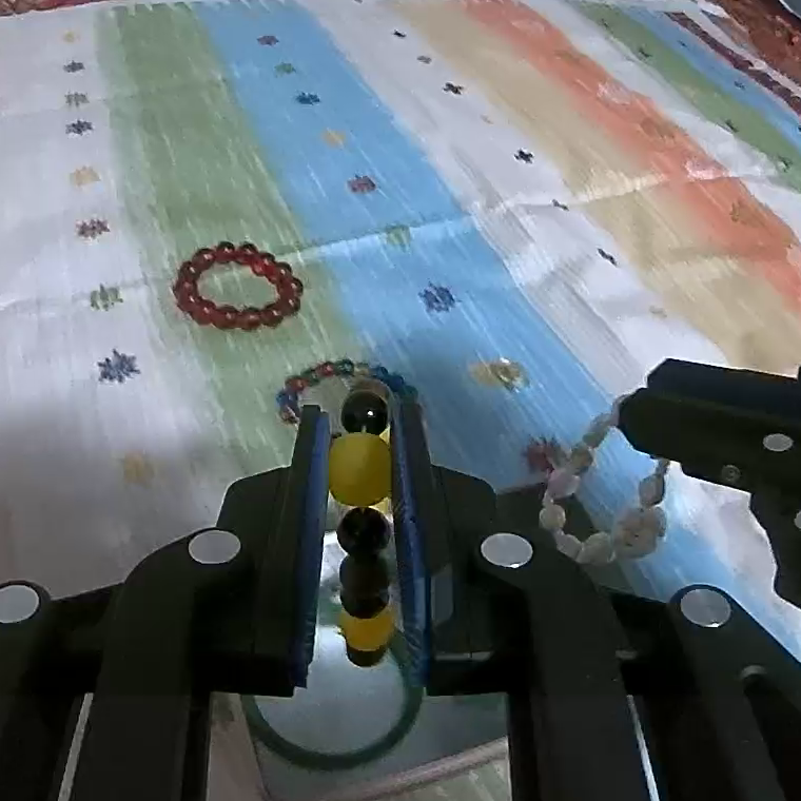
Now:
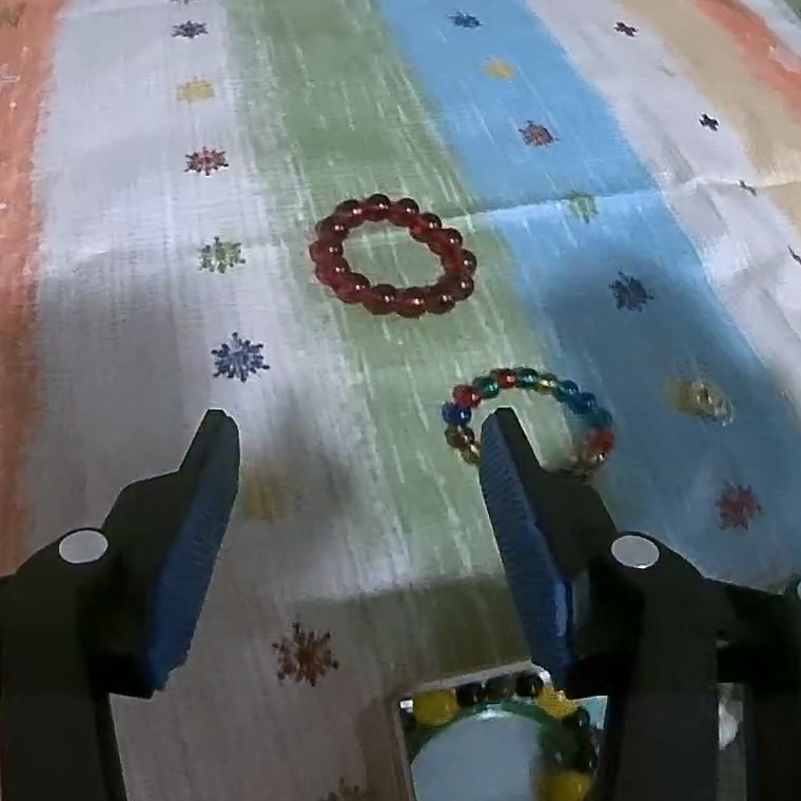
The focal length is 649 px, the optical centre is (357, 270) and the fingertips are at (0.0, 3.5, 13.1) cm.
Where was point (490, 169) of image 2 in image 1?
[321, 216]
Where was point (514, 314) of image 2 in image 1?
[335, 322]
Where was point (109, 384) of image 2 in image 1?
[22, 394]
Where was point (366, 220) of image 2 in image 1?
[216, 263]
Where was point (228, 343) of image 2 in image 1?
[109, 357]
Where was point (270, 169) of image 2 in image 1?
[142, 232]
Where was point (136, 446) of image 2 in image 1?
[44, 436]
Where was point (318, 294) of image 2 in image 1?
[178, 319]
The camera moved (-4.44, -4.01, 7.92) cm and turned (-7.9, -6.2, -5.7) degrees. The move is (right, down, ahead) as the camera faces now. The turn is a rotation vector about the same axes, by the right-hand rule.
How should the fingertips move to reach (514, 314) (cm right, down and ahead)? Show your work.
Match in image 1: (335, 322)
Lens distortion: small
Corrected for the turn = (335, 322) rotated by (7.9, 6.2, 5.7) degrees = (405, 233)
Disparity in x = 405 - 514 = -109 px
Pixels from centre = 405 - 357 = 48 px
Depth = (focal length * move right - pixels from centre * move ahead) / disparity = (649 * (-4.44) - 48 * 7.92) / (-109) = (-2881.56 - 380.16) / (-109) = -3261.72 / (-109) = 29.9 cm
Right of the camera ~ 7.4 cm
Down from the camera ~ 2.1 cm
Offset = (right, down, depth) - fingertips = (7.4, 2.1, 29.9) - (0.0, 3.5, 13.1) = (7.4, -1.4, 16.8) cm
Is that point where the fingertips would close? no
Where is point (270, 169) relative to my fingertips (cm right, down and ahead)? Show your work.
Match in image 1: (142, 232)
Lens distortion: too large to triangulate
Depth by eye ~ 32.5 cm
Right of the camera = (x - centre x) * depth / focal length = (270 - 357) * 32.5 / 649 = -4.4 cm
Down from the camera = (y - centre y) * depth / focal length = (169 - 270) * 32.5 / 649 = -5.1 cm
Offset = (right, down, depth) - fingertips = (-4.4, -5.1, 32.5) - (0.0, 3.5, 13.1) = (-4.4, -8.6, 19.4) cm
Is that point where the fingertips would close? no
